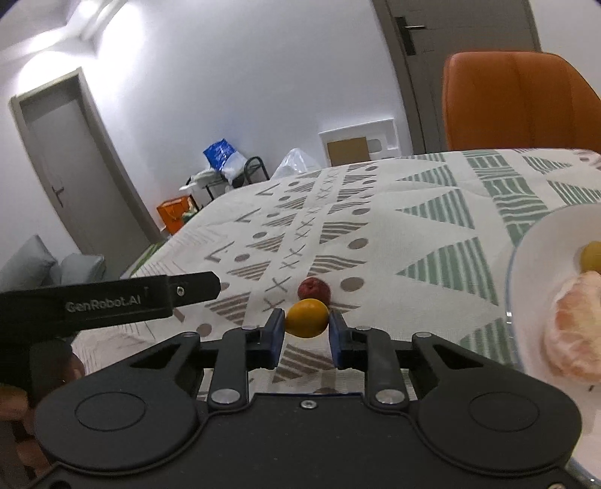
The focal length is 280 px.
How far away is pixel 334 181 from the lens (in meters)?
0.396

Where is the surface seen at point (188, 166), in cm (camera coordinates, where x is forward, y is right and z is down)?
(210.2, -100.4, -68.3)

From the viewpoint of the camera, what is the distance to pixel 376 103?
1398 millimetres

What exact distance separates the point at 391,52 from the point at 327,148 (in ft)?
2.310

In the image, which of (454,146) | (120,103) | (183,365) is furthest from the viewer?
(120,103)

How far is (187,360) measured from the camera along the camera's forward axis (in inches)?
2.89

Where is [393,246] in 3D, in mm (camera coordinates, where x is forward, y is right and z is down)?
(233, 72, -2)

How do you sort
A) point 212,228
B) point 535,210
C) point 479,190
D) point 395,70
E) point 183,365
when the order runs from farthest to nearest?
point 395,70 > point 212,228 > point 479,190 > point 535,210 > point 183,365

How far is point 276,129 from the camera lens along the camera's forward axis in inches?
66.56

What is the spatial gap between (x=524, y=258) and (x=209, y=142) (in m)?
2.140

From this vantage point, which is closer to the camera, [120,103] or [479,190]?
[479,190]

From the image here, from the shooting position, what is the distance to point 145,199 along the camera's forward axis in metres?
2.430

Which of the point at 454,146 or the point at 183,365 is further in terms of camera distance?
the point at 454,146

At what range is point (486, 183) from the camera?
0.261m

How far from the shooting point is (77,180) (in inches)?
70.77

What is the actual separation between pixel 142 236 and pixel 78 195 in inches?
32.58

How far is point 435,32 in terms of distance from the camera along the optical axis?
40.08 inches

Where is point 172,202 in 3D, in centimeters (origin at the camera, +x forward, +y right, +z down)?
(228.4, -122.5, -40.9)

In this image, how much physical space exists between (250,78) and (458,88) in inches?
57.52

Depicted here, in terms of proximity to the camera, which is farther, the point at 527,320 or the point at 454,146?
the point at 454,146

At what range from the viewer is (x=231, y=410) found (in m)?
0.052

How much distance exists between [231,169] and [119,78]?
1519mm

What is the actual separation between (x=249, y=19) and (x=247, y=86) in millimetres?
464
